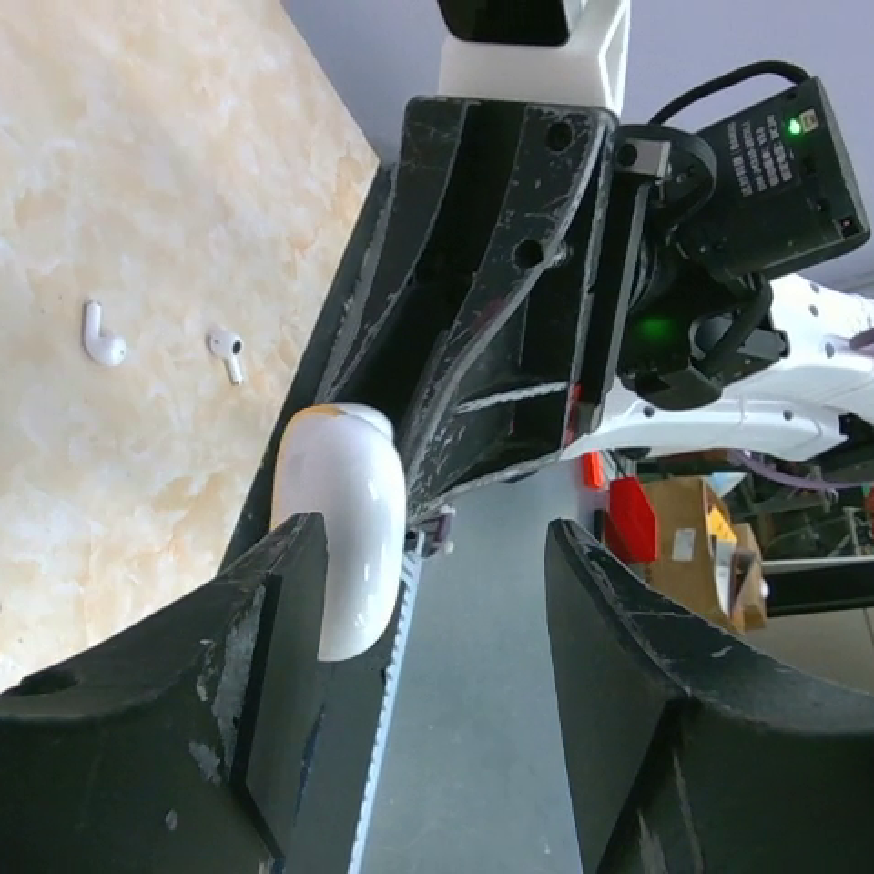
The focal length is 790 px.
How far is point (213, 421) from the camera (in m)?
0.426
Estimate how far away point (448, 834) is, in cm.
52.6
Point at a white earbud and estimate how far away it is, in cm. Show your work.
Location: (102, 345)
Edge pixels: (84, 314), (116, 363)
Apparent size = √((116 - 84)² + (363 - 314)²) = 59 px
Actual size ≈ 2.7 cm
Distance from the camera = focal length × actual size / apparent size = 790 × 2.7 / 59 = 36.2 cm
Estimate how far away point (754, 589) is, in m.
3.817
